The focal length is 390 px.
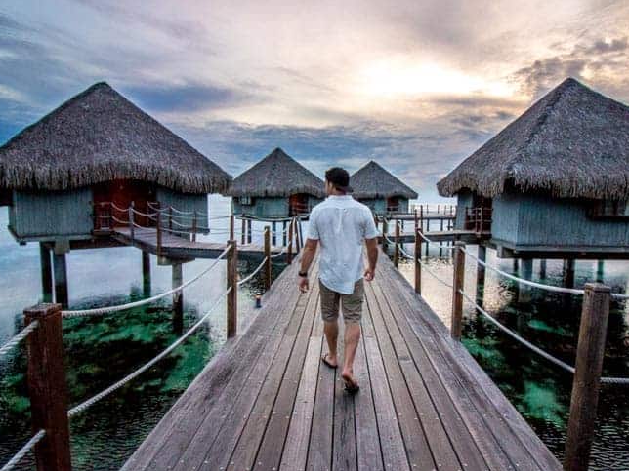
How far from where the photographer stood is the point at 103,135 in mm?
14068

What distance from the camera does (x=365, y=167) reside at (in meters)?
32.7

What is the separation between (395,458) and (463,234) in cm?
1333

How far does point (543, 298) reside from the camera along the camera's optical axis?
544 inches

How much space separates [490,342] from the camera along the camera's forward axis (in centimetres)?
1002

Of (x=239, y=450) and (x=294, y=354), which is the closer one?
(x=239, y=450)

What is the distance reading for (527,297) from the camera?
503 inches

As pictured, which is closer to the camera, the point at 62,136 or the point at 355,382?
the point at 355,382

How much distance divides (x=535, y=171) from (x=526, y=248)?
2334 mm

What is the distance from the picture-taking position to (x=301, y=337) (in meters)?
4.48

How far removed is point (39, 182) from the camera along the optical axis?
40.7ft

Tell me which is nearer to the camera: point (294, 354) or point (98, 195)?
point (294, 354)

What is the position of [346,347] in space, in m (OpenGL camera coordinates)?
(0.27, -0.94, -3.20)

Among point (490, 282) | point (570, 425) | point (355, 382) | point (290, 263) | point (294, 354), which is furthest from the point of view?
point (490, 282)

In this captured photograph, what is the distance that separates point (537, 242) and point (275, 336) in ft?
32.7

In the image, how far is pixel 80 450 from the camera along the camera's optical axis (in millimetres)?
6228

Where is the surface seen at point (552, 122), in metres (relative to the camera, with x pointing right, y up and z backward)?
(7.58, 3.60, -11.82)

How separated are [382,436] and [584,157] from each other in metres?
11.8

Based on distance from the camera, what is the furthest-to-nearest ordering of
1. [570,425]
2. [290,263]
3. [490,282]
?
[490,282], [290,263], [570,425]

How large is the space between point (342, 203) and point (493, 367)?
7.51 metres

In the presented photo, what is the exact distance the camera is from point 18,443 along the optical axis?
653cm

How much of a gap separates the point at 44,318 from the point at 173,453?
1.17 meters

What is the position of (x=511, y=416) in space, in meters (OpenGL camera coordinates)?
(1.43, -1.32, -2.68)
